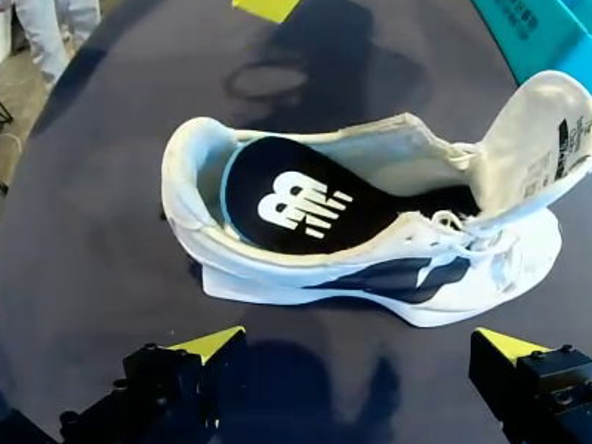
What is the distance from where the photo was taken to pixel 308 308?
0.216 meters

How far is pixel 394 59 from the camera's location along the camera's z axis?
0.318m

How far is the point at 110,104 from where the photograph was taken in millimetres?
282

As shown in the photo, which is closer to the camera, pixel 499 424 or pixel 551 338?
pixel 499 424

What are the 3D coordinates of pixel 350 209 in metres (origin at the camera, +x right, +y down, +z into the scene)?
(0.030, -0.007, 0.172)

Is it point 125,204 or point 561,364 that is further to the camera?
point 125,204

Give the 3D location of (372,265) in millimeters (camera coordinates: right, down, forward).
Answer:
(36, 21, 144)

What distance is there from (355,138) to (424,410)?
0.647ft

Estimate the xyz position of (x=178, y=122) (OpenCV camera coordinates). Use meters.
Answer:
(-0.116, -0.093, 0.273)

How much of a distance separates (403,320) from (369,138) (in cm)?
13.8

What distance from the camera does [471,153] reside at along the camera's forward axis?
0.145m

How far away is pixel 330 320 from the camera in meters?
0.214

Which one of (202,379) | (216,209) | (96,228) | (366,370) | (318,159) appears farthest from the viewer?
(96,228)

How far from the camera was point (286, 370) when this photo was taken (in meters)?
0.200

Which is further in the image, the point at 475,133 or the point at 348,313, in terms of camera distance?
the point at 475,133

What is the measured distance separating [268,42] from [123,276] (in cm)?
28.5

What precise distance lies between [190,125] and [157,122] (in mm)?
176

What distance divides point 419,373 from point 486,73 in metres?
0.378

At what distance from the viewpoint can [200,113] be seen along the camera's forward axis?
0.277m

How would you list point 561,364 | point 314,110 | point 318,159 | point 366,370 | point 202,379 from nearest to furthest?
point 561,364
point 202,379
point 318,159
point 366,370
point 314,110

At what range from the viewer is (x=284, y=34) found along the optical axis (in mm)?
327

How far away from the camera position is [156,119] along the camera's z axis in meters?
0.274

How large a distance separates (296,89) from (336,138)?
159mm
